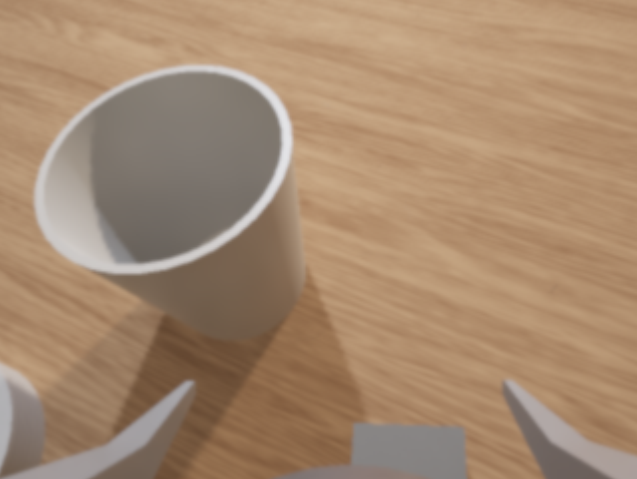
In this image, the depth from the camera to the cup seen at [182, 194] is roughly 0.271m.
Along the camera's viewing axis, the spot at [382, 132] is 0.318m out.
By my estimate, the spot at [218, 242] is 0.180m from the camera.
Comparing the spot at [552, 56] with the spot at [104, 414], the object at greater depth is the spot at [552, 56].
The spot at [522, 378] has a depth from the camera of 0.239m.
